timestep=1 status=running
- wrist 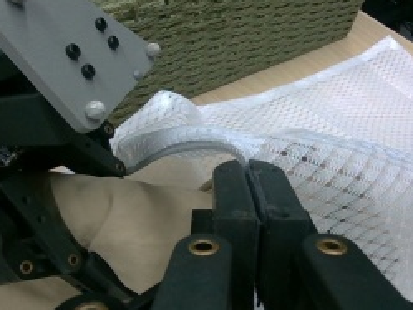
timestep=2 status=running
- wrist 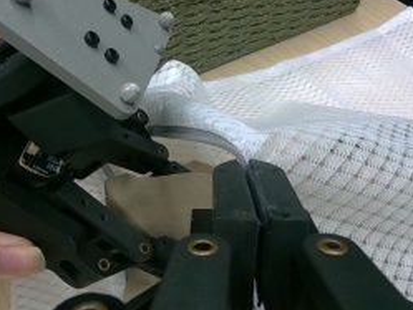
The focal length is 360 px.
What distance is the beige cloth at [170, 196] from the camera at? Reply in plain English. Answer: From the lens, the beige cloth at [170, 196] is about 18.1 centimetres away.
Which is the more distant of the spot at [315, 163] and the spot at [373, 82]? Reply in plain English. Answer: Of the spot at [315, 163] and the spot at [373, 82], the one sitting further away is the spot at [373, 82].
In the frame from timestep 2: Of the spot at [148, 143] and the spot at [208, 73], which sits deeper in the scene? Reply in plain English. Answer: Of the spot at [148, 143] and the spot at [208, 73], the one with the larger depth is the spot at [208, 73].
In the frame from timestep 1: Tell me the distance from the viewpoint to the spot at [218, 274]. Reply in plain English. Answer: As far as I can tell, the spot at [218, 274] is 6.4 centimetres from the camera.
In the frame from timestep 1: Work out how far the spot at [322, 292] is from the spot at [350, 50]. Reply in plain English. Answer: The spot at [322, 292] and the spot at [350, 50] are 44.5 centimetres apart.
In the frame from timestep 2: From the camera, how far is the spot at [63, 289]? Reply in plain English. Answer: Measured from the camera, the spot at [63, 289] is 22.6 centimetres away.
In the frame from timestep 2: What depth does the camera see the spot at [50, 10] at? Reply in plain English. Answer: The distance from the camera to the spot at [50, 10] is 10.7 centimetres.
